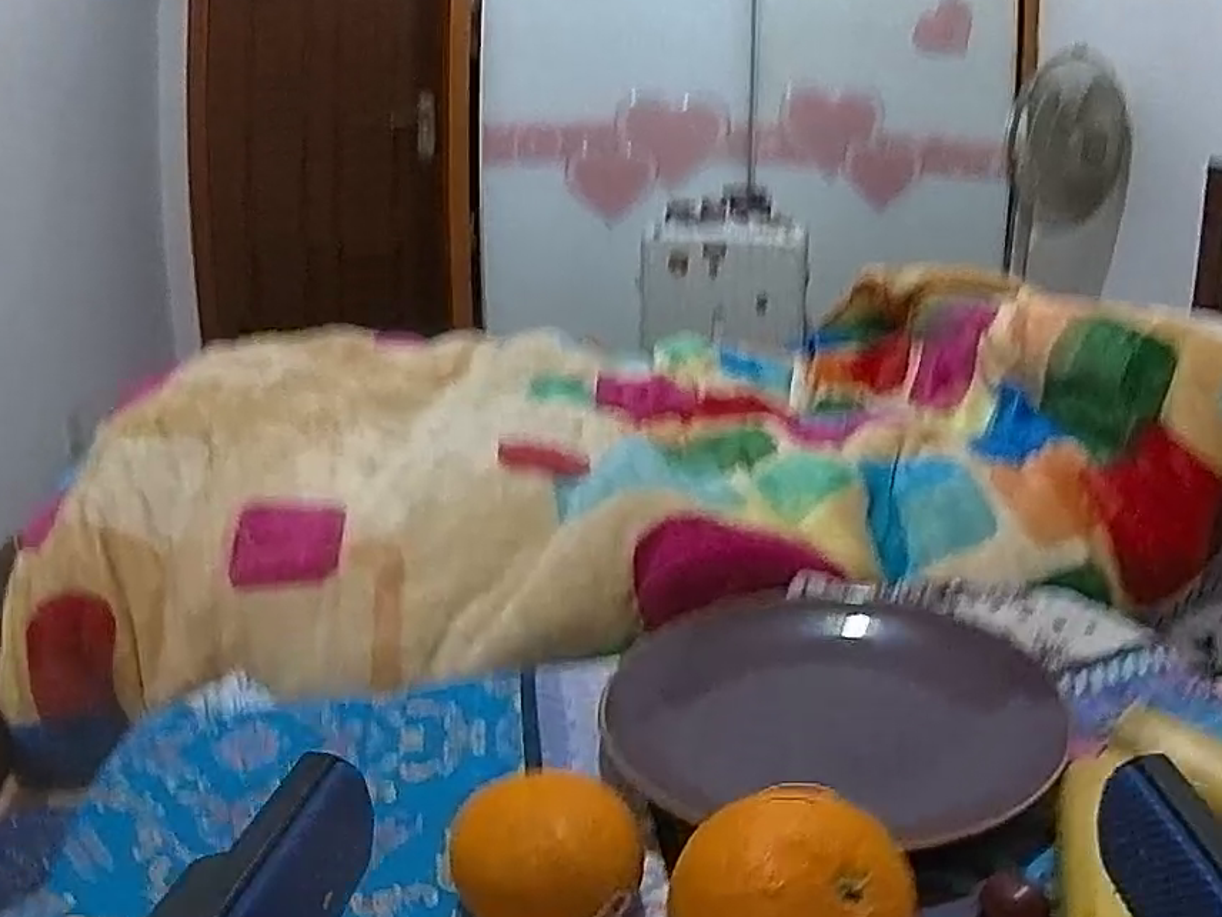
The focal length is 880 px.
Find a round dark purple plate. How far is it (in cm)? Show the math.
Location: (920, 714)
Edges: (607, 692), (1066, 746)
Size in pixels = √((1066 - 607)² + (746 - 692)²) = 462 px
True size ≈ 19.2 cm
Depth = focal length · true size / size in pixels = 880 · 19.2 / 462 = 36.6 cm
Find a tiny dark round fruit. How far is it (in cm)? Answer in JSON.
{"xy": [1015, 909], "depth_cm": 25.0}
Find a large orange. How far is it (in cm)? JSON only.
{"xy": [793, 896], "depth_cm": 19.6}
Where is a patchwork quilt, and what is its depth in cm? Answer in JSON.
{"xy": [324, 509], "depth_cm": 62.0}
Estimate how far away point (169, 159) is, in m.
2.167
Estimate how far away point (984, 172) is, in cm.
222.8
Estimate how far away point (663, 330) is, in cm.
185.6
